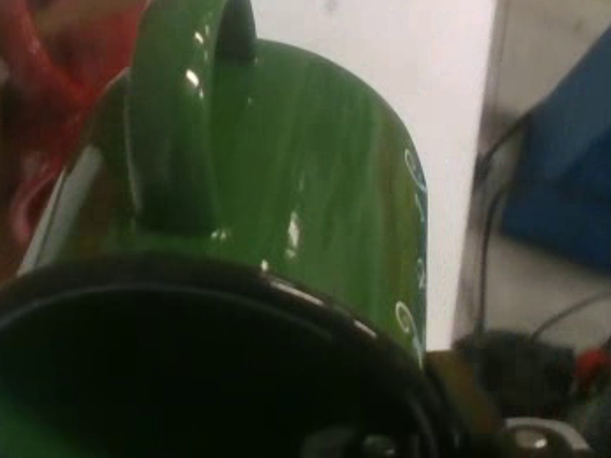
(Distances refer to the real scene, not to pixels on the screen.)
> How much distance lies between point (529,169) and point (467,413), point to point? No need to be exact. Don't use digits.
ninety-six centimetres
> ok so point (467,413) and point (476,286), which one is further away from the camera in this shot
point (476,286)
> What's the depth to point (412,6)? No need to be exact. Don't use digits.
fifty-five centimetres
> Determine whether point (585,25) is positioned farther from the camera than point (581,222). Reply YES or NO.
YES
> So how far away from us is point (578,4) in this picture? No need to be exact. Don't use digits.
one hundred twenty-five centimetres
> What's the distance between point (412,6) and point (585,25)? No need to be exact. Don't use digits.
seventy-five centimetres
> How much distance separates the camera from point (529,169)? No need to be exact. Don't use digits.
one hundred nine centimetres
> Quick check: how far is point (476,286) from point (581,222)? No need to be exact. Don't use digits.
twelve centimetres
